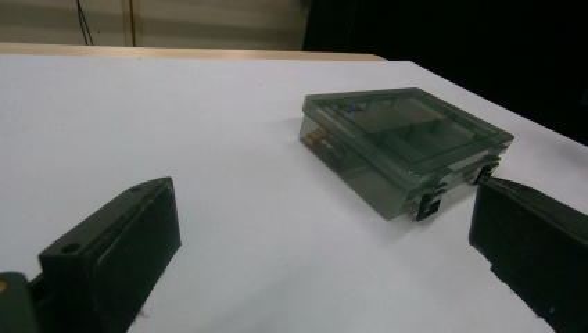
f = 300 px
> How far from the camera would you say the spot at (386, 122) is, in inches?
Roughly 12 inches from the viewpoint.
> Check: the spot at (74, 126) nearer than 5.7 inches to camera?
No.
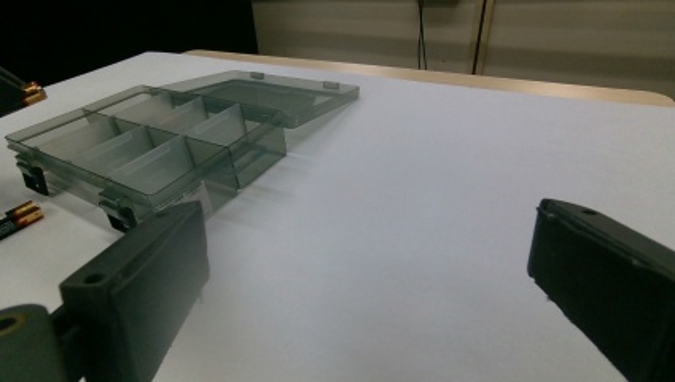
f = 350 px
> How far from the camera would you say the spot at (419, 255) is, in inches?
Roughly 8 inches from the viewpoint.
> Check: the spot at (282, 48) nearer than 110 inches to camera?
Yes.
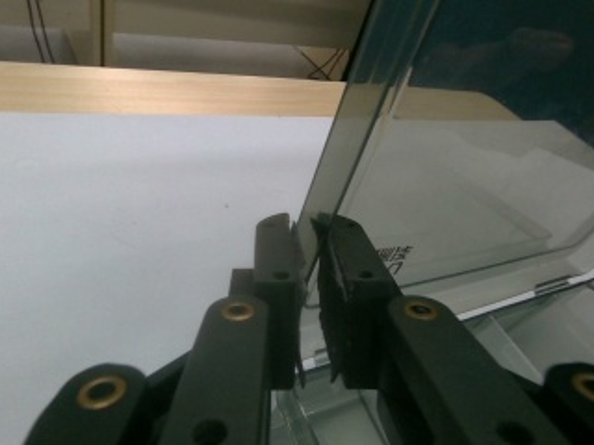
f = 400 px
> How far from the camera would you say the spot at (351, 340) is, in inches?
Roughly 3 inches from the viewpoint.
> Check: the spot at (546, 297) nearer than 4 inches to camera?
No.
